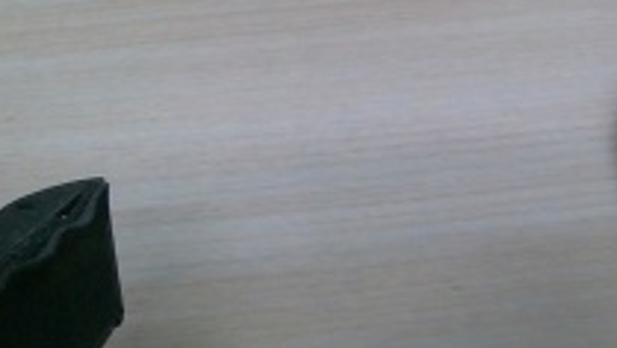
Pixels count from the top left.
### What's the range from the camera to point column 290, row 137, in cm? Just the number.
12.6

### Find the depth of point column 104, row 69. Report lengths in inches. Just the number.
5.2

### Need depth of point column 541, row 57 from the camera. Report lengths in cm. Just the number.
13.3

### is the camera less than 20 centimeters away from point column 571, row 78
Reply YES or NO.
YES

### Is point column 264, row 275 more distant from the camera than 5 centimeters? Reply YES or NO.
YES

